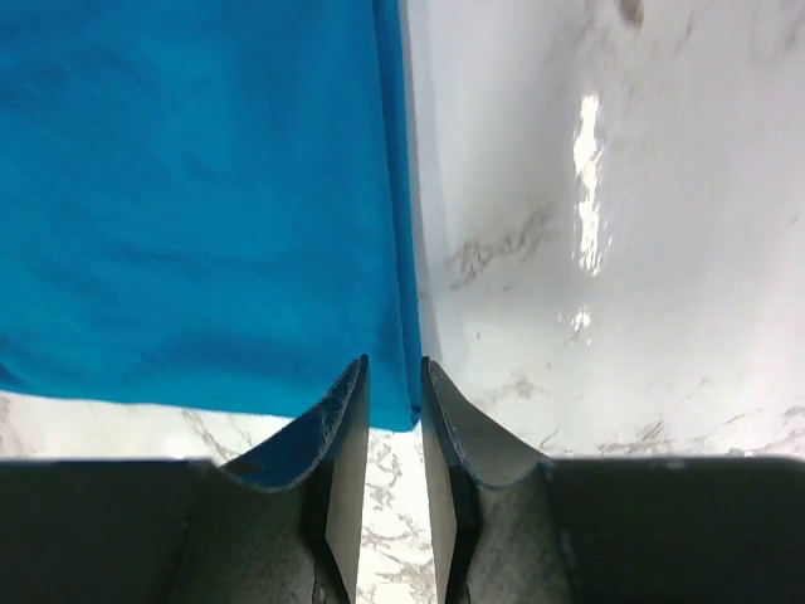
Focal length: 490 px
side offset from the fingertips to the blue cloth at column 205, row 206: Left: 2.5in.
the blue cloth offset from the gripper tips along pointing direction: 2.0in.
